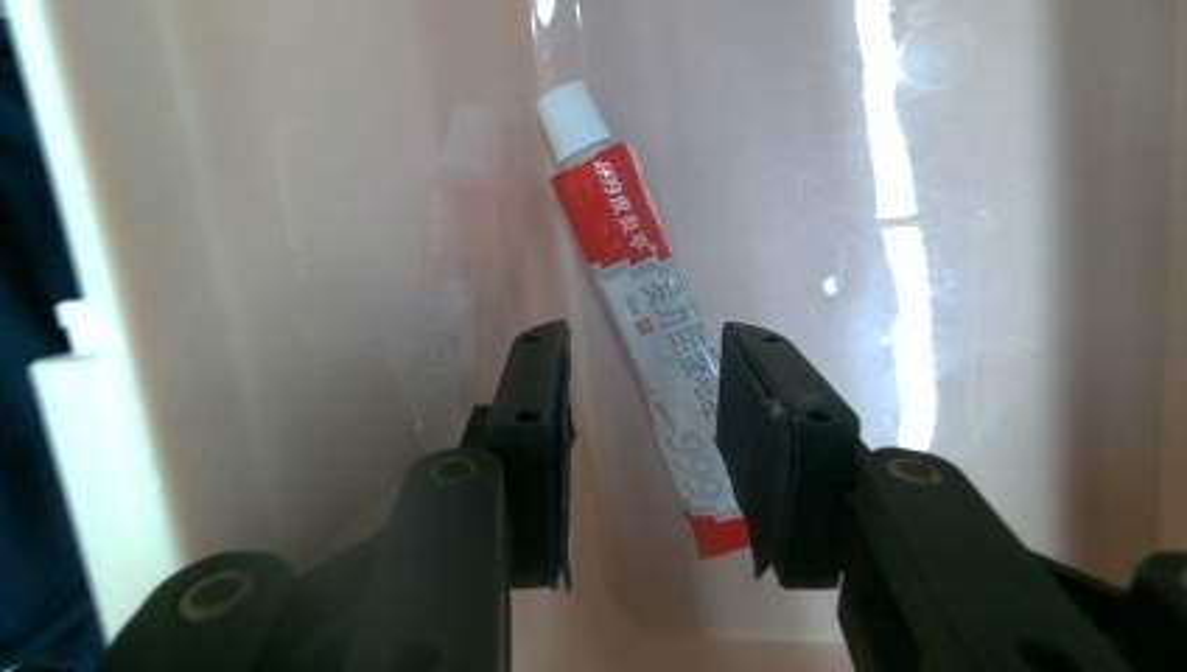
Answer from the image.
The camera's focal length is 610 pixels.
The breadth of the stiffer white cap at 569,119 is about 1.3 centimeters.
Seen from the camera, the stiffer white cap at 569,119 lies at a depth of 15.2 centimeters.
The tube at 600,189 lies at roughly 14.7 centimeters from the camera.
